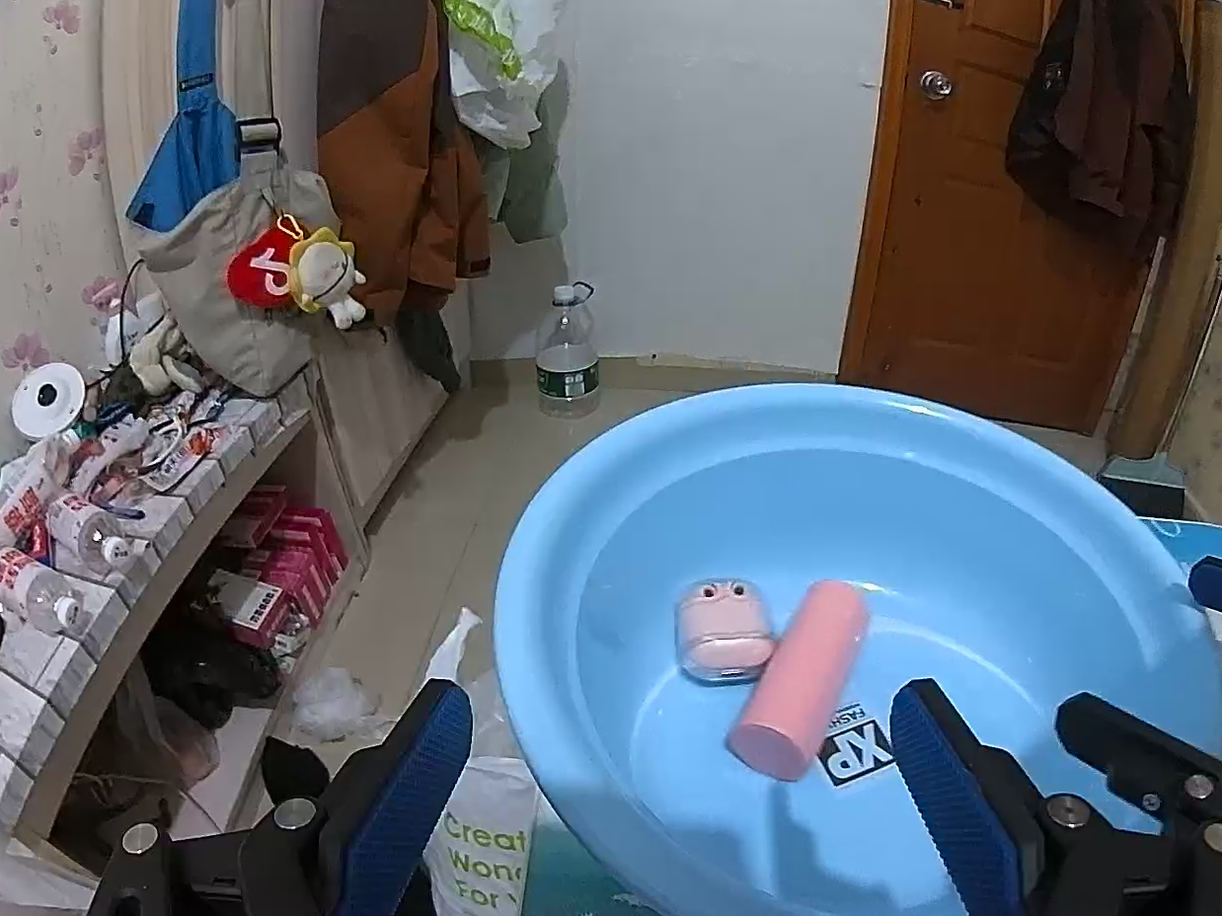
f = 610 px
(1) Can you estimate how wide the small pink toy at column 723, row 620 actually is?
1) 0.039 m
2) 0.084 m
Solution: 1
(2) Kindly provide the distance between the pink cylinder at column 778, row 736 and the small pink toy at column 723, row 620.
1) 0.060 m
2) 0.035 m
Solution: 1
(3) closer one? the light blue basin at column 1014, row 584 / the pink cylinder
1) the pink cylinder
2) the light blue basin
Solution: 1
